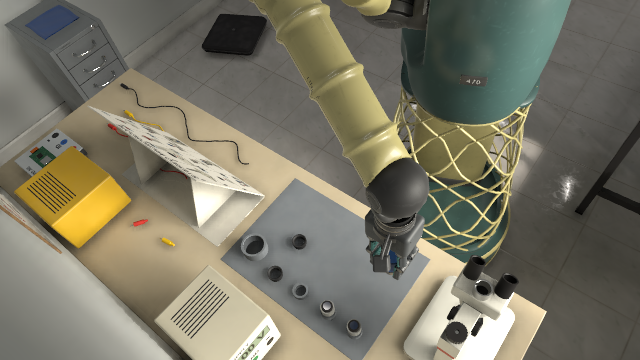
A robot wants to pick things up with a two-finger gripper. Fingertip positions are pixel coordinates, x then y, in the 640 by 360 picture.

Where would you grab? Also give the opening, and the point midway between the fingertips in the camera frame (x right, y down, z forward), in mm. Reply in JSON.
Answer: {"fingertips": [[343, 332], [365, 329]], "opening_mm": 51, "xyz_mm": [78, 342, 1024]}

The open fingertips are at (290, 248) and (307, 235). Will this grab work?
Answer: Yes

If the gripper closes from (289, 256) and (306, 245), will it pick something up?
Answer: No

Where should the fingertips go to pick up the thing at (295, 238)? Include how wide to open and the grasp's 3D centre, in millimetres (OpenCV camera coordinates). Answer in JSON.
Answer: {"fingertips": [[289, 248], [308, 235]], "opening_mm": 60, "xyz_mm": [-55, 162, 1180]}

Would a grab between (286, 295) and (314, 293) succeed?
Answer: Yes

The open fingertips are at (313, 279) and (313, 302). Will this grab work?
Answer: No

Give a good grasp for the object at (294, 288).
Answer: [[288, 296], [312, 286]]

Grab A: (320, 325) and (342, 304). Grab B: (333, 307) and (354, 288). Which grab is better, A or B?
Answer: A

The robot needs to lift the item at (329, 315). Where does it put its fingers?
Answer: [[317, 315], [339, 308]]

